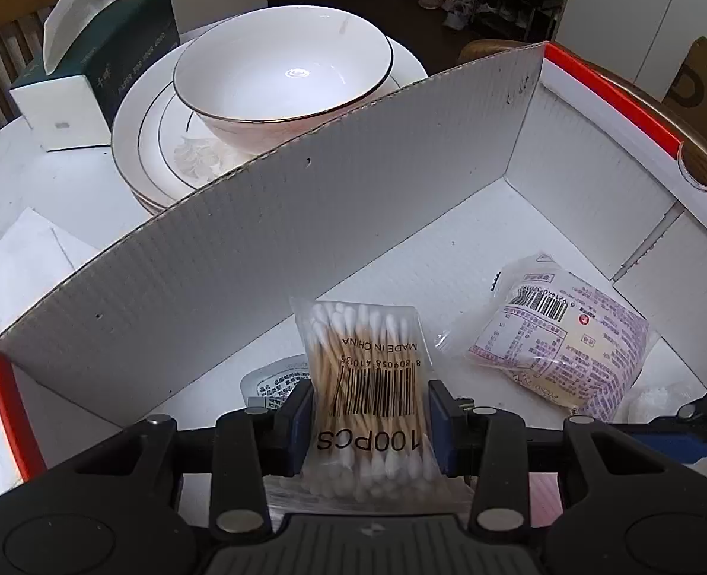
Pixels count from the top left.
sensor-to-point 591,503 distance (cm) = 6
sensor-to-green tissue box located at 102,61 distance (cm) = 25
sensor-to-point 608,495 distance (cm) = 6
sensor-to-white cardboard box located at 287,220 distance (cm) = 17
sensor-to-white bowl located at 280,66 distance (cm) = 24
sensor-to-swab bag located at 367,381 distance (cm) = 15
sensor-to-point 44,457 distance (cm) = 10
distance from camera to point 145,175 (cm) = 23
